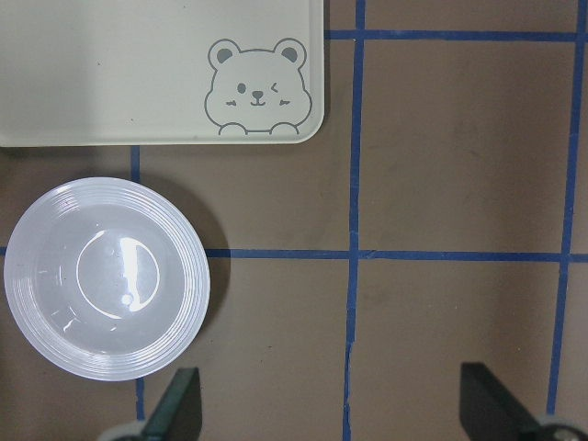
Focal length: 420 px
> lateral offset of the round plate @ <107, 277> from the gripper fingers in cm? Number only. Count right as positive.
-22.8
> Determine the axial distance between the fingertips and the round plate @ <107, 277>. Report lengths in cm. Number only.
32.2
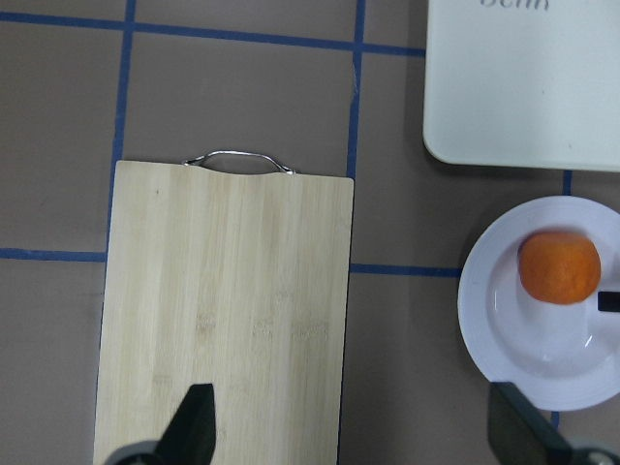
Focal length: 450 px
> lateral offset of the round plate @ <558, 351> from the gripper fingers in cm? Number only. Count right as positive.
24.6
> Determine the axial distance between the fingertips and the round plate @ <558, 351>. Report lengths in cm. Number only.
30.1
